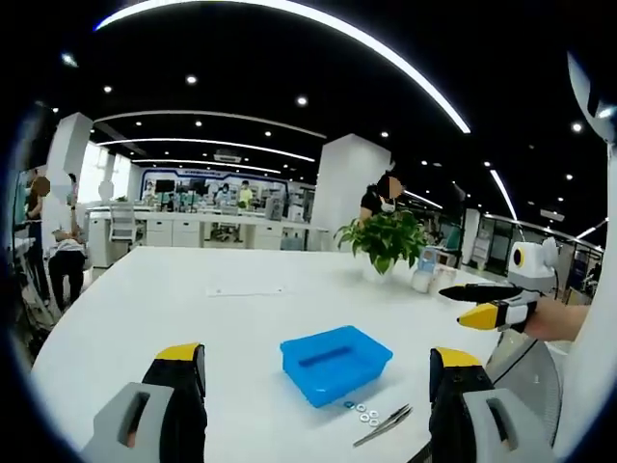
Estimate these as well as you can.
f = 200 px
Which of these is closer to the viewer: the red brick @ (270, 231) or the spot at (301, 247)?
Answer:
can't see any red brick
